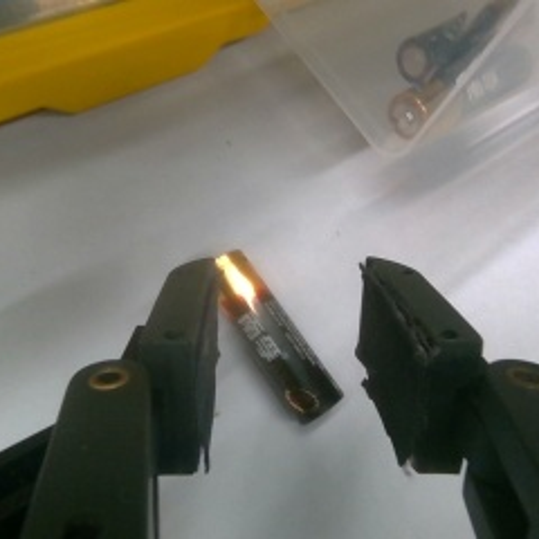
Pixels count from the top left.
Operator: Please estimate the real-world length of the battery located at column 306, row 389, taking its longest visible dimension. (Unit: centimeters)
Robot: It's 4.9 cm long.
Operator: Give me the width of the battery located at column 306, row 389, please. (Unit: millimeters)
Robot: 13 mm, roughly.
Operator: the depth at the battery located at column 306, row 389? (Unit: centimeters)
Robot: Approximately 12.6 cm.
